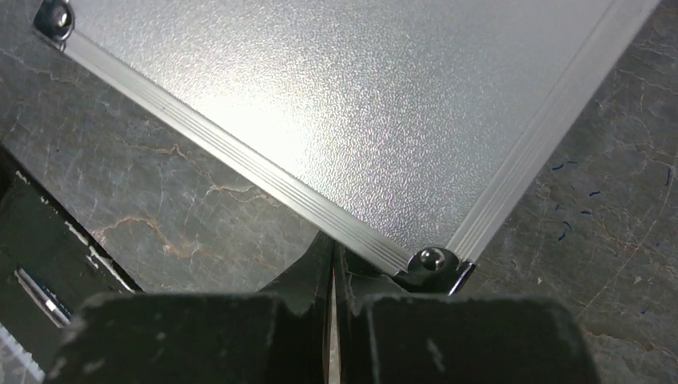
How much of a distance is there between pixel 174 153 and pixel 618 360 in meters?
0.35

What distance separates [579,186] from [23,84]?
1.516ft

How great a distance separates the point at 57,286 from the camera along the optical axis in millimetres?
302

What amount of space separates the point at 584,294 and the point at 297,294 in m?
0.23

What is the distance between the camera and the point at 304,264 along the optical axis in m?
0.10

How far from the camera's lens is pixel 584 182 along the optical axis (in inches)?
8.86

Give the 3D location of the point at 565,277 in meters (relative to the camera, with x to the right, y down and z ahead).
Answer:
(0.152, 0.056, 0.228)

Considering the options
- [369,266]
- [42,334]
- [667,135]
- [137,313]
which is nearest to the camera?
[137,313]

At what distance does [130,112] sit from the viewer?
29.0 centimetres

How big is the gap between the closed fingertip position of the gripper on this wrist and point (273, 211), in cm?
12.6

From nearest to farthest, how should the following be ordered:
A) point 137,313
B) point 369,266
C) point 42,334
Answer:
point 137,313, point 369,266, point 42,334

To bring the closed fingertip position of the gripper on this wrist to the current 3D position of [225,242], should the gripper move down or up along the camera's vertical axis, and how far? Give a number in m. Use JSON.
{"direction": "down", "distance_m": 0.022}

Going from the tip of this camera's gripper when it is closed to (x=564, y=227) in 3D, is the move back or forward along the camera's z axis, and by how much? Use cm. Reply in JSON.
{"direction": "forward", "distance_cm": 7.8}

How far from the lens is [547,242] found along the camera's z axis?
0.754 ft

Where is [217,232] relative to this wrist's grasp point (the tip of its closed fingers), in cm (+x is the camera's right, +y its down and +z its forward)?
(-9.4, 1.5, 12.6)

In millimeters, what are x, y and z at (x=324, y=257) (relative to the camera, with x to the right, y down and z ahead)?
(-4, 19, 105)

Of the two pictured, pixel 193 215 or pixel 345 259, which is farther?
pixel 193 215

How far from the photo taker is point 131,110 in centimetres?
29.0

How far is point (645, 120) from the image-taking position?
0.22 metres

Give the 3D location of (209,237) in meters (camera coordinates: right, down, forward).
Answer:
(-0.102, 0.035, 0.277)

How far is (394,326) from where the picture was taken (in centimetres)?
3.2

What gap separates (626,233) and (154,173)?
13.66 inches

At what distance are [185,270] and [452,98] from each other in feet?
0.85

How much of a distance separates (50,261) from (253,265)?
19.2 centimetres

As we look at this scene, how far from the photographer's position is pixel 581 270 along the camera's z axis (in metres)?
0.23

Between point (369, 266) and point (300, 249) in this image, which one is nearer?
point (369, 266)
